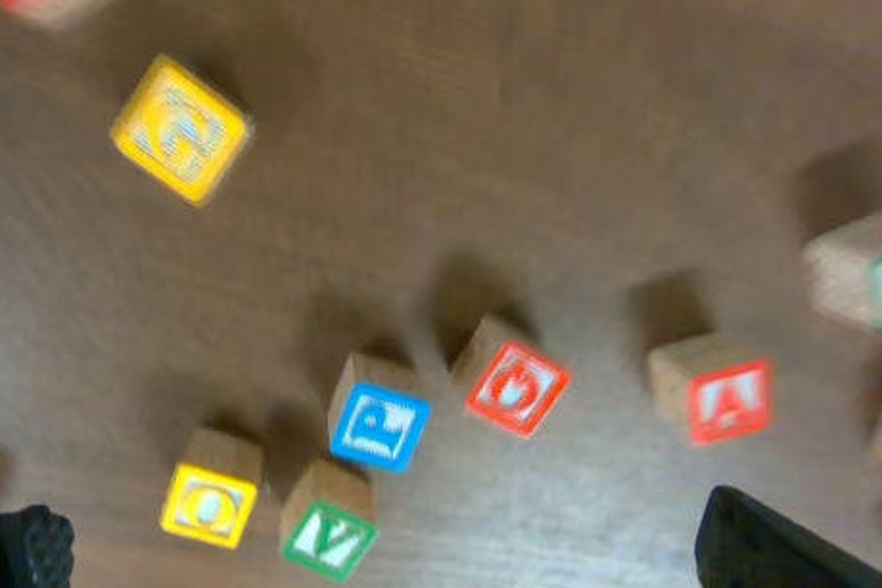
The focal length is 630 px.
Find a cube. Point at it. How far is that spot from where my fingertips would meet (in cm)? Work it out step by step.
Where the fingertips would meet: at (358, 537), depth ≈ 9.5 cm
Cube: at (183, 131), depth ≈ 19.5 cm
Forward = object depth - fingertip depth = 19.5 - 9.5 = 10.0 cm
Right of the fingertips ≈ -5.6 cm
Down from the fingertips ≈ -9.2 cm
Distance = √(forward² + right² + down²) = √(10.0² + (-5.6)² + (-9.2)²) = 14.7 cm
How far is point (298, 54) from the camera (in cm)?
21.7
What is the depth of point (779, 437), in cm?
28.0
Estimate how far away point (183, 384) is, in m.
0.25
